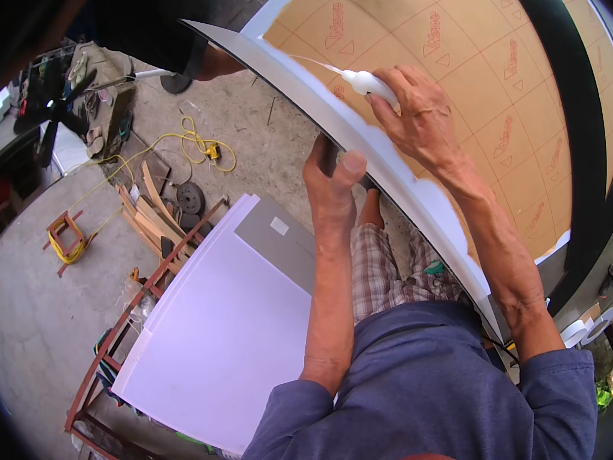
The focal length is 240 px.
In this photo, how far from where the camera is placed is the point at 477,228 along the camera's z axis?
0.23 m

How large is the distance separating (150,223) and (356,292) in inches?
42.69

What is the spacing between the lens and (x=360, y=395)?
24.9 centimetres

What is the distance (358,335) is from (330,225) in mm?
300

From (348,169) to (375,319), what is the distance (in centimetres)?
35.9

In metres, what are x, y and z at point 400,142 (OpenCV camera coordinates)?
(0.100, -0.096, 0.227)

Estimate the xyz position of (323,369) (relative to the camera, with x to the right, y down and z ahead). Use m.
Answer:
(0.024, 0.221, 0.327)

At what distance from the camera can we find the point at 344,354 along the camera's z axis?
1.122 ft

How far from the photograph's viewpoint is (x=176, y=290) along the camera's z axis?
0.83 meters

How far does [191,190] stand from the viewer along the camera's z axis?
1.37 m

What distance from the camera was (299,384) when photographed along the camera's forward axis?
0.29 metres

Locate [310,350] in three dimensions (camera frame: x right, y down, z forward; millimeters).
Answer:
(5, 191, 340)

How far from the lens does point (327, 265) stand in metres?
0.30

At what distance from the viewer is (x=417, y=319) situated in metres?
0.37

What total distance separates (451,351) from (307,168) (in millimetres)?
290

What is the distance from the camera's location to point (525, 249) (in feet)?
0.65
